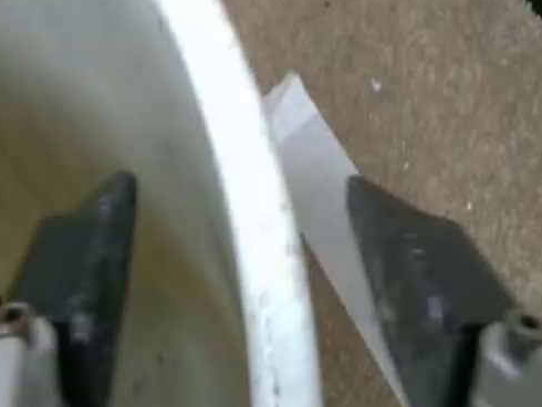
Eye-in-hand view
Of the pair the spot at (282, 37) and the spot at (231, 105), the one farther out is the spot at (282, 37).
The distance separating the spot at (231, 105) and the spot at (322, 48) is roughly 312 mm.
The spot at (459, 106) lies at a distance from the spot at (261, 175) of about 322 mm.
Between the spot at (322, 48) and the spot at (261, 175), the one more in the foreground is the spot at (261, 175).
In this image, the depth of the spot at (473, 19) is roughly 409 mm.
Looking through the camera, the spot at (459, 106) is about 396 mm away.
